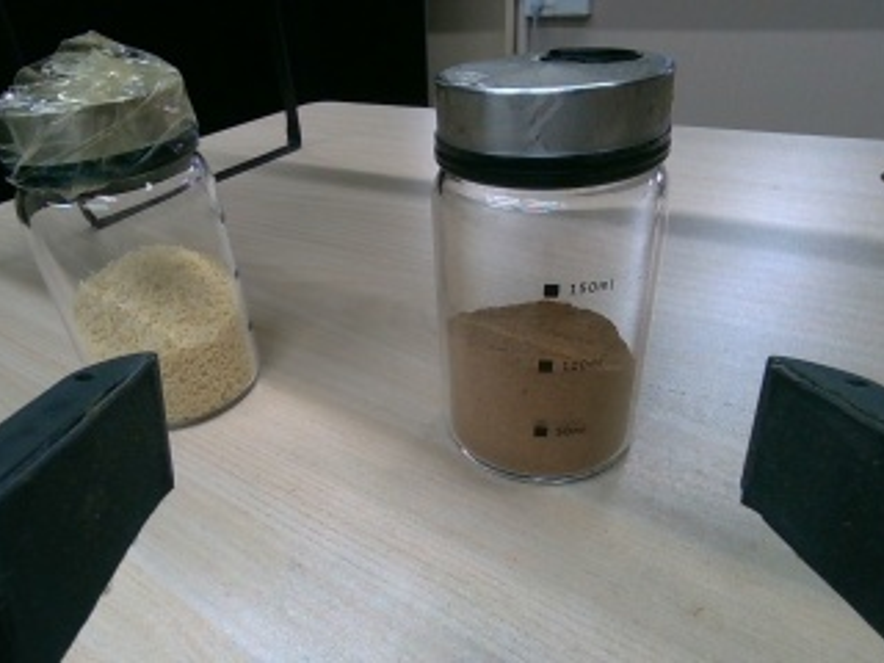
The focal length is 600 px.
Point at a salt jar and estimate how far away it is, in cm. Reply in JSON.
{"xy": [95, 125], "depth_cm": 15.7}
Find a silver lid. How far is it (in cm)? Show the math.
Pixel: (567, 103)
Edges: (437, 102), (669, 102)
Apparent span = 669 − 437 = 232 px
Actual span ≈ 5.0 cm
Distance = focal length × actual span ÷ apparent span = 600 × 5.0 ÷ 232 = 12.9 cm
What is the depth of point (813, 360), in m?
0.214
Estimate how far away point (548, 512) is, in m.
0.166
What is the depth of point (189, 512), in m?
0.176
